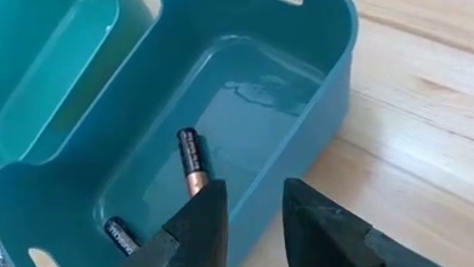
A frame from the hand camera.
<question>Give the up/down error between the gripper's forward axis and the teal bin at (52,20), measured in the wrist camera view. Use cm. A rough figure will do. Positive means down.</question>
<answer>-2</answer>
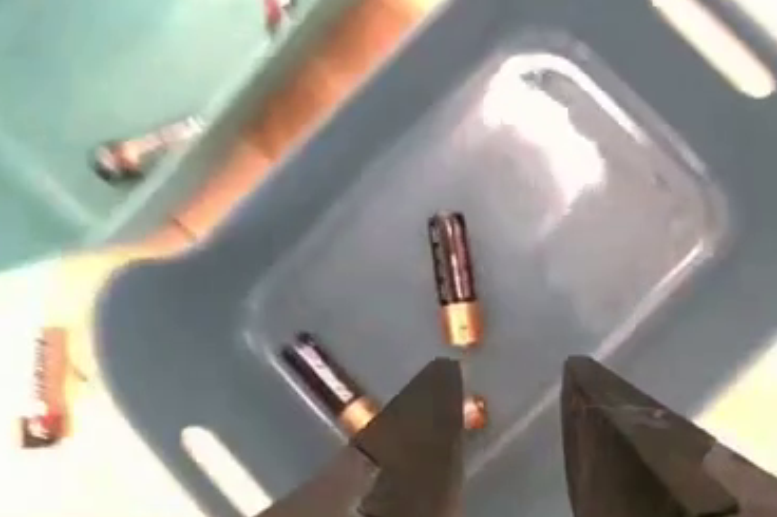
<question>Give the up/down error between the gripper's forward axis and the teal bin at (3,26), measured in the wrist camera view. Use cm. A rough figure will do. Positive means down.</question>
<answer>-5</answer>
